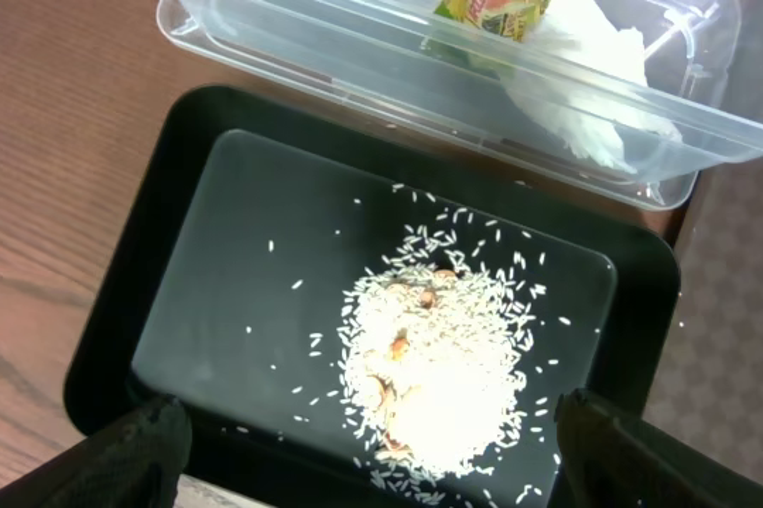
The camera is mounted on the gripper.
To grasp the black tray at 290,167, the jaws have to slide left.
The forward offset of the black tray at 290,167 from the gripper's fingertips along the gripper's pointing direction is 0.19m.
